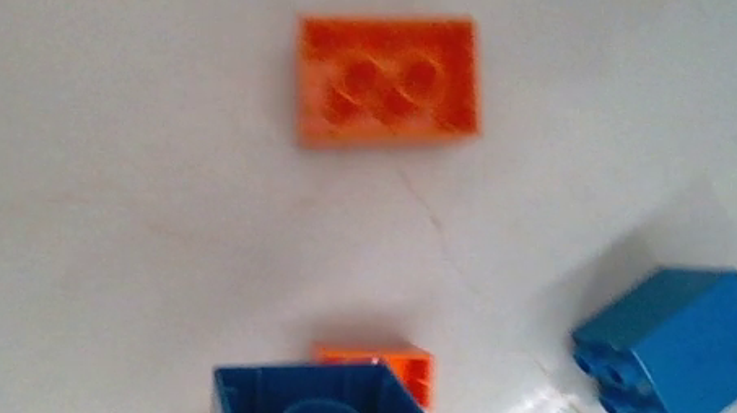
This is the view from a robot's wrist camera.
Planning a pinch grasp on the small orange brick at (384, 82): how wide is it (cm)? Leave out the unit. 3.3
At what distance from the camera does the small orange brick at (384, 82) appear (cm)? Leave out the unit. 16.8
Report the longest visible dimension of the small orange brick at (384, 82). Report lengths in cm. Leave out the unit. 4.7
